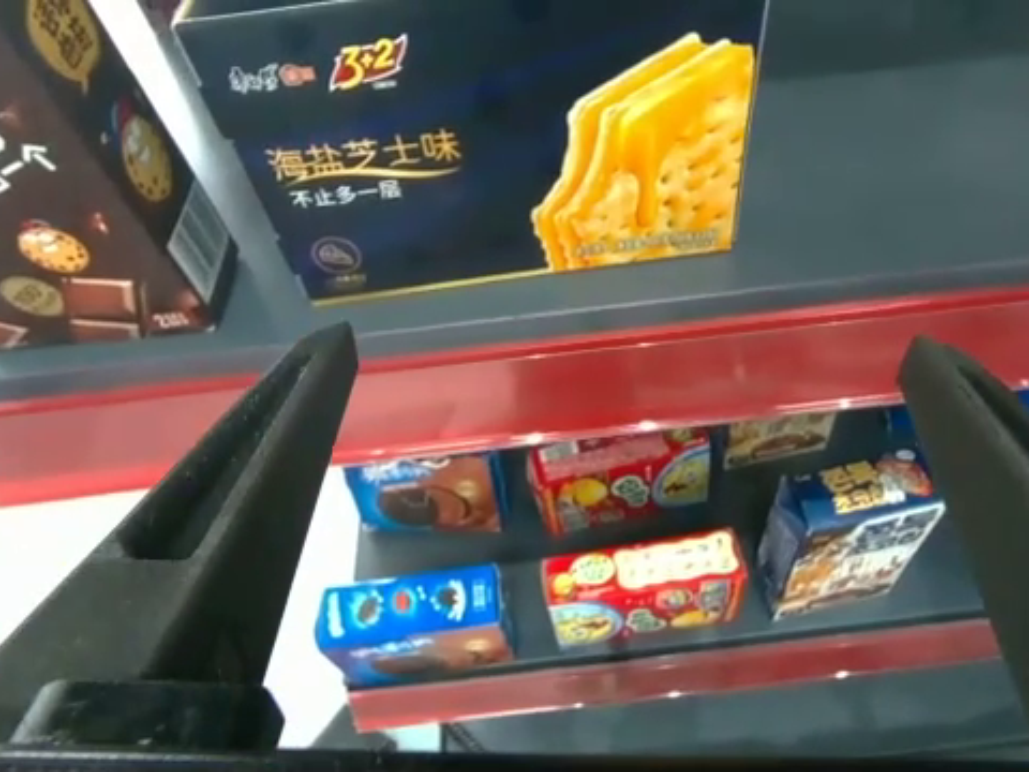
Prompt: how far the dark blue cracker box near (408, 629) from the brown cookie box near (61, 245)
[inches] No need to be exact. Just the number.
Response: 14

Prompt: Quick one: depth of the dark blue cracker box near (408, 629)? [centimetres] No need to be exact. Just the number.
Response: 49

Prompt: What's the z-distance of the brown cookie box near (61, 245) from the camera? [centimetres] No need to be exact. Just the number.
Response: 21

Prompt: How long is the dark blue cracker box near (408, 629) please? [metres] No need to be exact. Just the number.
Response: 0.13

